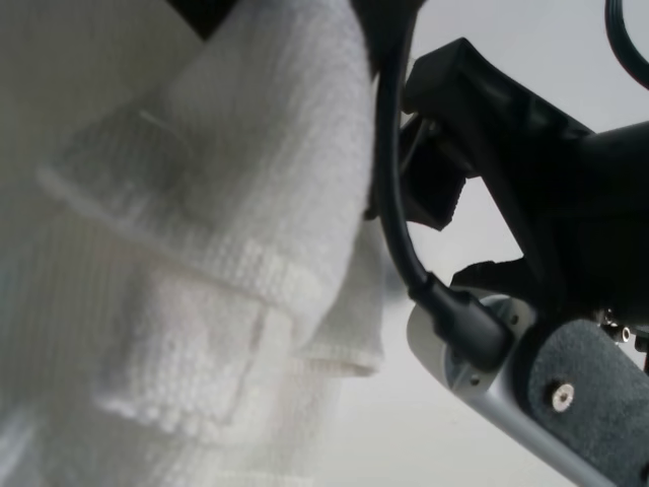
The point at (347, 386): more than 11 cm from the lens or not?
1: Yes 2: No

1

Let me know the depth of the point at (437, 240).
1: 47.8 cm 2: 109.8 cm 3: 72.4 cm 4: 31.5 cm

4

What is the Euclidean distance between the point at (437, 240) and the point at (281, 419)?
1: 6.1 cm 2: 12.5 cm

2

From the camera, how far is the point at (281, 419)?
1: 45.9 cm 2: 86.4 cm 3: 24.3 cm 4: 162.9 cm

3

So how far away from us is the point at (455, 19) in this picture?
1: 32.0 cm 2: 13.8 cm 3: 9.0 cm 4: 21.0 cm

1

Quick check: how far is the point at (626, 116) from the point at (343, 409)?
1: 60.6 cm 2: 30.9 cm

2

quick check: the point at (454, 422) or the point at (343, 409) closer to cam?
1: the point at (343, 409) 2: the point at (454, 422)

1

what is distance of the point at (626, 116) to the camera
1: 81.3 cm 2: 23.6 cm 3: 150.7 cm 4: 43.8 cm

4

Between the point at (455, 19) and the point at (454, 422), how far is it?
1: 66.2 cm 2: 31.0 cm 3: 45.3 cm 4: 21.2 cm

4

